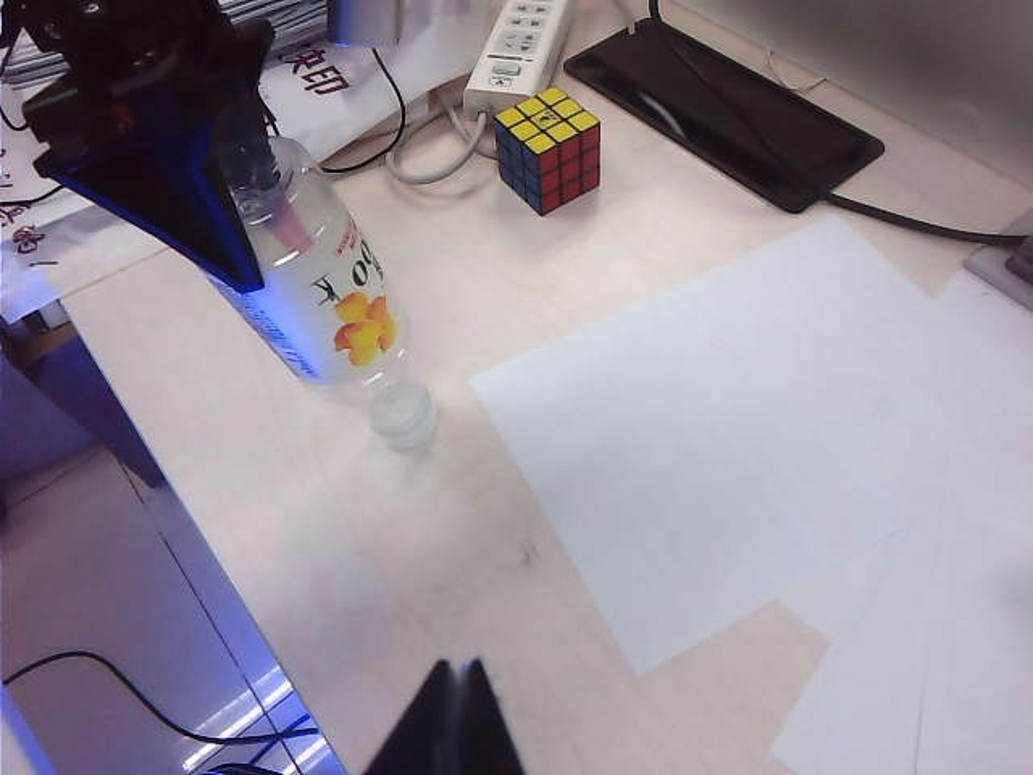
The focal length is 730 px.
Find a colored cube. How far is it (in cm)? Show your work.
Location: (546, 136)
Edges: (501, 173), (599, 124)
Span in pixels = sqrt((599 - 501)^2 + (173 - 124)^2) = 110 px
Real span ≈ 8.6 cm
Distance from the camera = focal length * real span / span in pixels = 730 * 8.6 / 110 = 57.1 cm
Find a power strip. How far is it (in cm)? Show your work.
Location: (518, 63)
Edges: (488, 43), (552, 73)
Span in pixels = sqrt((552 - 488)^2 + (73 - 43)^2) = 71 px
Real span ≈ 6.0 cm
Distance from the camera = focal length * real span / span in pixels = 730 * 6.0 / 71 = 61.7 cm
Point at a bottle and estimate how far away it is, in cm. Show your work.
Location: (325, 310)
Edges: (269, 345), (381, 265)
Span in pixels = sqrt((381 - 269)^2 + (345 - 265)^2) = 138 px
Real span ≈ 6.4 cm
Distance from the camera = focal length * real span / span in pixels = 730 * 6.4 / 138 = 33.9 cm
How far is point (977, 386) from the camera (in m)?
0.456
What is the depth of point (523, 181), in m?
0.560
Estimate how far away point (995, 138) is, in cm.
55.4
